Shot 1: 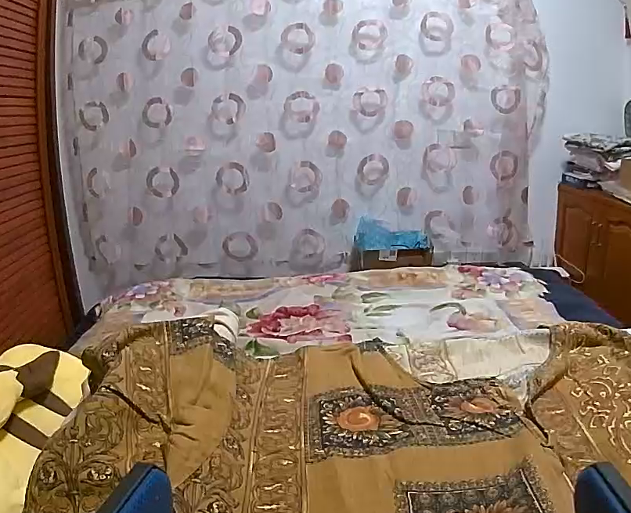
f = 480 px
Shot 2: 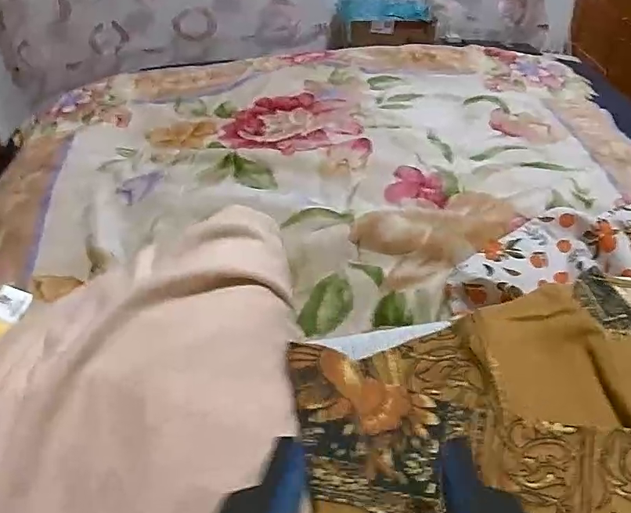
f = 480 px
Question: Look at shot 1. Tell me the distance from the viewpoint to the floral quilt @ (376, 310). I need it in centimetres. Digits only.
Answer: 120.3

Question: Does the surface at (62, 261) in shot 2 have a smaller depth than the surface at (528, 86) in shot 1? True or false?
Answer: True.

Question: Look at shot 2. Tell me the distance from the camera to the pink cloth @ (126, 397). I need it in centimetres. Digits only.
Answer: 12.7

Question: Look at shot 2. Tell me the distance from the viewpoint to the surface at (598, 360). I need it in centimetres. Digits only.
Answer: 16.0

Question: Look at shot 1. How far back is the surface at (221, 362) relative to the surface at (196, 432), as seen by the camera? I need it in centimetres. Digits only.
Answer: 9.8

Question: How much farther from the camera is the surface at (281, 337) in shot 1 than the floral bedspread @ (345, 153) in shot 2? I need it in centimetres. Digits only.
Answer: 34.6

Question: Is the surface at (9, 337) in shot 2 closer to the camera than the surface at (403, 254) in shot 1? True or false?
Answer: True.

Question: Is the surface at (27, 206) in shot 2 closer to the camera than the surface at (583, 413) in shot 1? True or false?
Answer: False.

